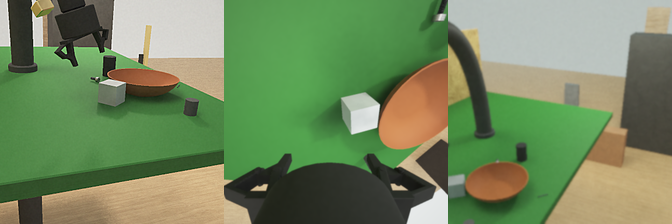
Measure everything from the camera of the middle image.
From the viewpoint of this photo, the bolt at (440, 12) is 180 mm away.
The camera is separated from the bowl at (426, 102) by 281 mm.
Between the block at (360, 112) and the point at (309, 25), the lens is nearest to the point at (309, 25).
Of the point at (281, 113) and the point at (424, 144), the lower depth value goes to the point at (281, 113).
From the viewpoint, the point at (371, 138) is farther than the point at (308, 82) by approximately 116 mm.
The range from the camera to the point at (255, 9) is 129 mm.
